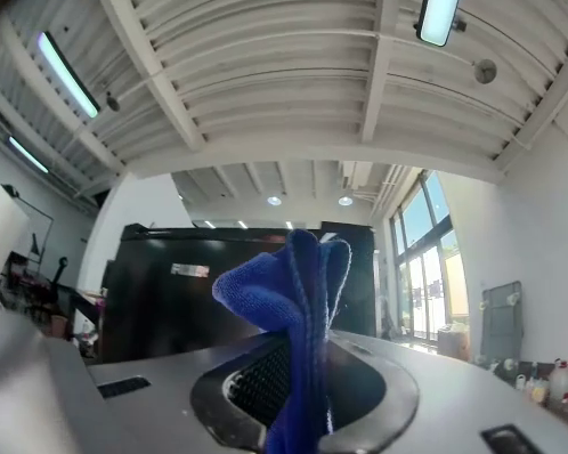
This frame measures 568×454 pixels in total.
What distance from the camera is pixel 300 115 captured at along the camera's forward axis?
166.3 cm

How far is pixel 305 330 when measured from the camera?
0.275ft

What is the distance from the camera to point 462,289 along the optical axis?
2.060 meters

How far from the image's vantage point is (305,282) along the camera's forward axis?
95 mm

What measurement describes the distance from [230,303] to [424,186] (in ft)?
17.150

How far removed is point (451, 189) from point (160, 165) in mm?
4807

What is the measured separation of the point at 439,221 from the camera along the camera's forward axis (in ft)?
9.972

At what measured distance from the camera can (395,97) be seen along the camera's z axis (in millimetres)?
1231

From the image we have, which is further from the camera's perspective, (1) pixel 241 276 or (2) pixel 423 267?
(2) pixel 423 267

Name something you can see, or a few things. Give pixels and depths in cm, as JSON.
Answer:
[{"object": "cloth", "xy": [298, 327], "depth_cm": 8.5}]

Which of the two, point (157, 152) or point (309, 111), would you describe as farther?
point (157, 152)

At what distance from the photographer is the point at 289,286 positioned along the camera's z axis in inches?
3.85

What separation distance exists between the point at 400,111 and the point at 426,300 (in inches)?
170.04

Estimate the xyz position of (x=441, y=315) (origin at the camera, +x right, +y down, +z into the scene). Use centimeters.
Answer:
(341.4, 188.1, 251.9)

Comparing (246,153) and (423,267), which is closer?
(246,153)

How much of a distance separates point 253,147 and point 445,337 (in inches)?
162.37

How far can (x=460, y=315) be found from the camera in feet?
6.482

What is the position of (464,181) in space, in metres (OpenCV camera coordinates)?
(2.906, -0.849, 1.912)
